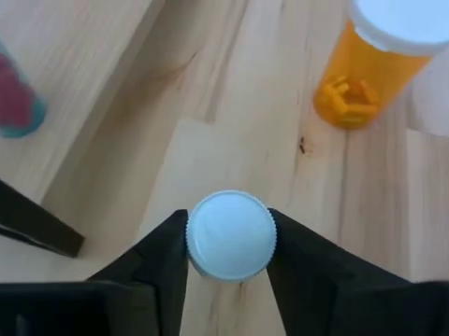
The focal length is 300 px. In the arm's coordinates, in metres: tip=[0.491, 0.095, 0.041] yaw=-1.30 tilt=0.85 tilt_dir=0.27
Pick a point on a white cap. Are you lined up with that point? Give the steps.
White cap: pixel (232, 229)
Where the gripper would land if lowered vertically: (224, 224)
Error right in the image ≈ 0.001 m
Error up in the image ≈ -0.009 m
Image right, in the arm's axes = (cos(yaw), sin(yaw)) = (cos(-1.30), sin(-1.30)) = (0.267, -0.964)
Image up, in the arm's axes = (-sin(yaw), cos(yaw)) = (0.964, 0.267)
Move = error right · image right + error up · image up = 0.001 · (0.267, -0.964) + (-0.009) · (0.964, 0.267) = (-0.008, -0.003) m
Goal = tip + move = (0.491, 0.095) + (-0.008, -0.003) = (0.483, 0.092) m
Length of the move = √((-0.008)² + (-0.003)²) = 0.009 m
Lined up (within 0.02 m)? 0.009 < 0.02, so yes
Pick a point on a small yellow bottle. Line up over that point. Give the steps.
Small yellow bottle: pixel (398, 31)
Where the gripper would land if lowered vertically: (224, 224)
Error right in the image ≈ 0.071 m
Error up in the image ≈ 0.070 m
Image right, in the arm's axes = (cos(yaw), sin(yaw)) = (cos(-1.30), sin(-1.30)) = (0.267, -0.964)
Image up, in the arm's axes = (-sin(yaw), cos(yaw)) = (0.964, 0.267)
Move = error right · image right + error up · image up = 0.071 · (0.267, -0.964) + 0.070 · (0.964, 0.267) = (0.086, -0.050) m
Goal = tip + move = (0.491, 0.095) + (0.086, -0.050) = (0.577, 0.045) m
Length of the move = √(0.086² + (-0.050)²) = 0.099 m
Lined up already (within 0.02 m)? 0.099 ≥ 0.02, so no
